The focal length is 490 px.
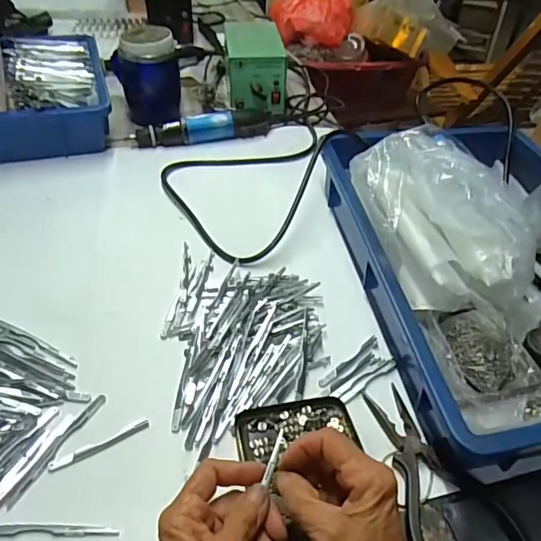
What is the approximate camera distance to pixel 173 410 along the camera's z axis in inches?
16.52

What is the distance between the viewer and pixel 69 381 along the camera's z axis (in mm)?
438

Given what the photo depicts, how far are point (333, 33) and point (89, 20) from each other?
1.939 feet

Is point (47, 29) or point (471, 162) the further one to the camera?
point (47, 29)

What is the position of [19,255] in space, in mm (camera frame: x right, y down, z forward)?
(-286, -18, 554)

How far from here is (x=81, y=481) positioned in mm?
376

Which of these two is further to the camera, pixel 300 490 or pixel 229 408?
pixel 229 408

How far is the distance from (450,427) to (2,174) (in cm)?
65.0

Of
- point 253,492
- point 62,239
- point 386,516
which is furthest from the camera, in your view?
point 62,239

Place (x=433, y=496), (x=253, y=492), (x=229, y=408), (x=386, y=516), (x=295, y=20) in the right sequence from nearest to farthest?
(x=386, y=516), (x=253, y=492), (x=433, y=496), (x=229, y=408), (x=295, y=20)

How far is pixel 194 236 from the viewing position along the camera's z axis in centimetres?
59.4

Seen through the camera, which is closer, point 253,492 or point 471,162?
point 253,492

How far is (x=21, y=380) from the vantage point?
0.43 m

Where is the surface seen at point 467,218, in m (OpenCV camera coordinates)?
(0.190, -0.050, 0.468)

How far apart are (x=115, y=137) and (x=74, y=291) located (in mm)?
338

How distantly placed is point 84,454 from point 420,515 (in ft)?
0.87

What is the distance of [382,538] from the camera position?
276mm

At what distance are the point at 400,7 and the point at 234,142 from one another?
0.57 m

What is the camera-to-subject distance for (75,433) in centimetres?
40.1

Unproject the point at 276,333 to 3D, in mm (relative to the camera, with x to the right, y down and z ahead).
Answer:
(6, 61, 471)

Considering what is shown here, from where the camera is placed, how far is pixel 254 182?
662 mm

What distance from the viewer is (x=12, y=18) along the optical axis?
1039mm

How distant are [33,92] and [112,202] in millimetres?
190
